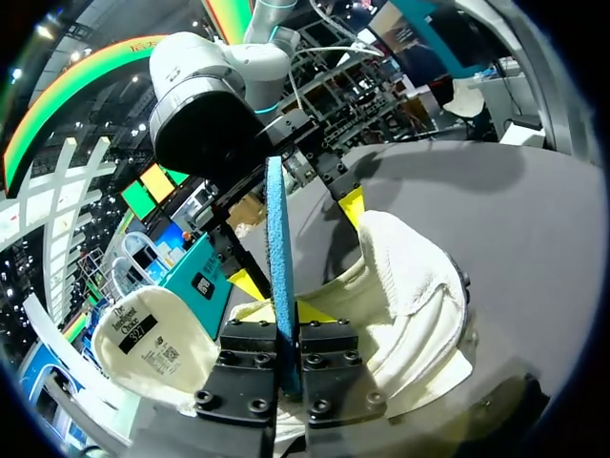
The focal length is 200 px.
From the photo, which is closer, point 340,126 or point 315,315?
point 315,315

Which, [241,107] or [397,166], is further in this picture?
[397,166]

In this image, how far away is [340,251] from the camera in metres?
0.30

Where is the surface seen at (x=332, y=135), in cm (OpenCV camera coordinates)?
(39.2, -105.2, 211.4)

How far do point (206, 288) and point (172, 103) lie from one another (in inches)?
15.78

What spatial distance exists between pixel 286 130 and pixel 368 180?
0.35 metres

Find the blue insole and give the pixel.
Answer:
[278,239]

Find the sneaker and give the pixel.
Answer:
(410,287)

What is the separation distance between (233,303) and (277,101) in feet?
1.35

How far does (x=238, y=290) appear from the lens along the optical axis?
1.479 ft

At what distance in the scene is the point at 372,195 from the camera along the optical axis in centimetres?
37.5

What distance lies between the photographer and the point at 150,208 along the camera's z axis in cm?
568.8

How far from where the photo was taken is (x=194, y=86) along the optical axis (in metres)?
0.09

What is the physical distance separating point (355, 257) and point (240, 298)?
0.27m

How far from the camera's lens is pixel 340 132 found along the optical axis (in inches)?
82.49

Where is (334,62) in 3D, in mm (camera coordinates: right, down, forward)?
(468, -2137, 1923)

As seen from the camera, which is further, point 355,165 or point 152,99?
point 152,99

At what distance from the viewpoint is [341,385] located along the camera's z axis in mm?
52

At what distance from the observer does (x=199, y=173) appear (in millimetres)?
136
